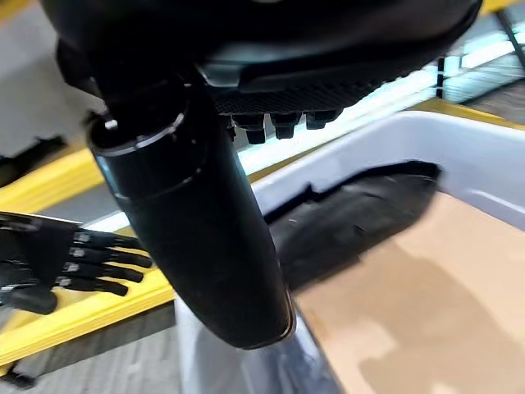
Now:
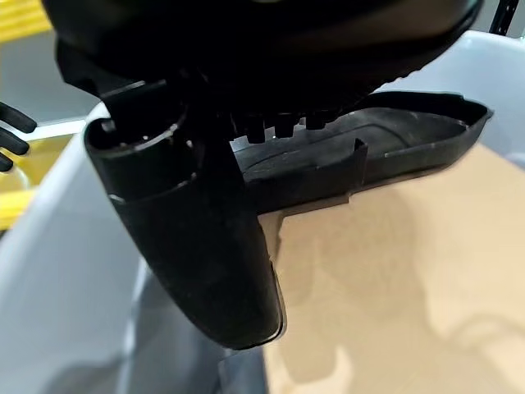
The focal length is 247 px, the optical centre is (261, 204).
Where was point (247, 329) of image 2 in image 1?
on the gripper
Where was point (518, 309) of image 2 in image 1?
[497, 337]
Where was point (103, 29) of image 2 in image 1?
on the gripper
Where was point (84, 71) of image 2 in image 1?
on the gripper
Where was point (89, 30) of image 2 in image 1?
on the gripper
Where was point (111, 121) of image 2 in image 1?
on the gripper
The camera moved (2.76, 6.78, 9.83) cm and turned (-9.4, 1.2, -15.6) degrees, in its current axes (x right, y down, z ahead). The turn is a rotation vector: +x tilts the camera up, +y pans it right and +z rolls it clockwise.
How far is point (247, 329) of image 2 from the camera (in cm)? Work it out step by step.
Same point in image 1: it moves with the camera, so can't triangulate
Depth ≈ 7.5 cm
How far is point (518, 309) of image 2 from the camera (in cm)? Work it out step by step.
Same point in image 1: (497, 337)
Lens distortion: small
Without the rotation = (497, 337) rotated by (9.4, -1.2, 15.6) degrees = (433, 338)
Parallax in x = 433 - 518 = -85 px
Pixels from centre = 433 - 261 = 172 px
Depth = (focal length · move right - pixels from centre · move ahead) / parallax = (247 · 2.76 - 172 · 9.83) / (-85) = (681.72 - 1690.76) / (-85) = -1009.04 / (-85) = 11.9 cm
